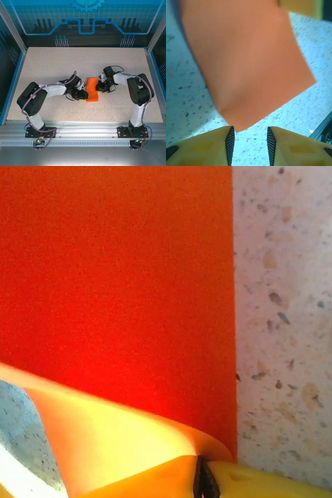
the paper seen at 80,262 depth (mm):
69
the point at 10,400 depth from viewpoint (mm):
172
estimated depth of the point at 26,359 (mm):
74
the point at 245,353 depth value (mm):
68
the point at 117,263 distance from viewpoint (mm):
68
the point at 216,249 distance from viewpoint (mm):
62
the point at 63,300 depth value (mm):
72
